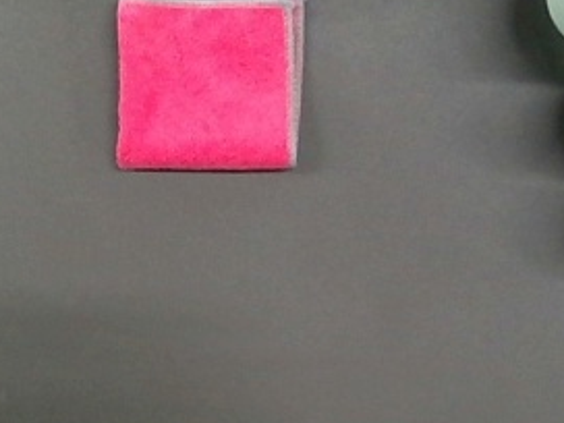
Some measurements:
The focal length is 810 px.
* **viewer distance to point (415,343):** 57.7 cm
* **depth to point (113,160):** 55.9 cm
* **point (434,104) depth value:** 55.6 cm
